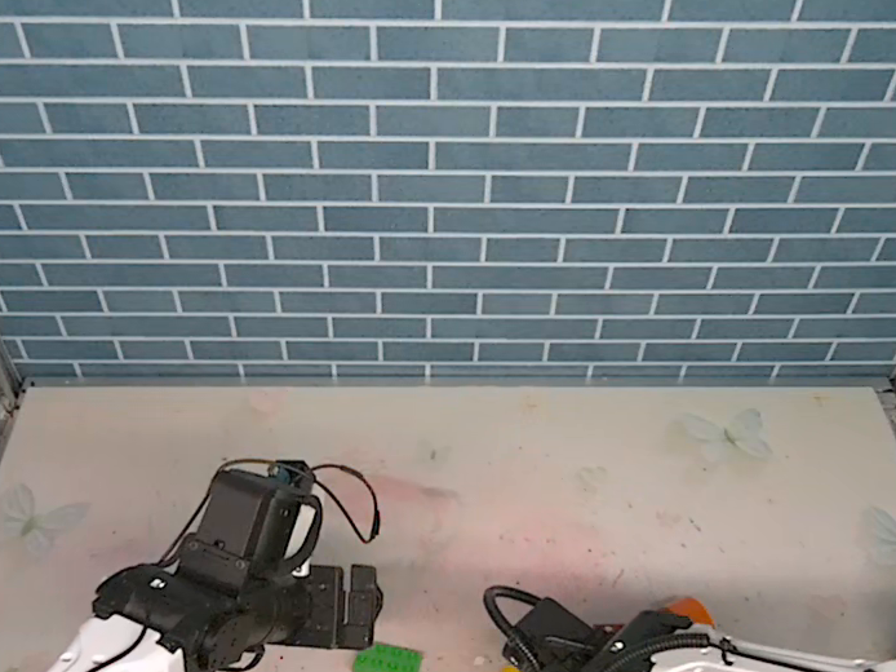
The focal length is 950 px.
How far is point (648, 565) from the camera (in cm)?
106.0
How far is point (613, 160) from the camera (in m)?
1.028
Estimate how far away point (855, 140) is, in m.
1.012
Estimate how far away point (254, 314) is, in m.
1.195
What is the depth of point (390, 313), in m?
1.183
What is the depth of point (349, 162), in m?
1.025
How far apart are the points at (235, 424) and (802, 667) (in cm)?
81.0
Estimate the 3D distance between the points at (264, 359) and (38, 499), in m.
0.329
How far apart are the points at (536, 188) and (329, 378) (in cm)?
38.4
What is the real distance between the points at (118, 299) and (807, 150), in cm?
81.4
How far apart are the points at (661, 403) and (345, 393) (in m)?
0.415
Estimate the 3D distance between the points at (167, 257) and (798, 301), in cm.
77.0
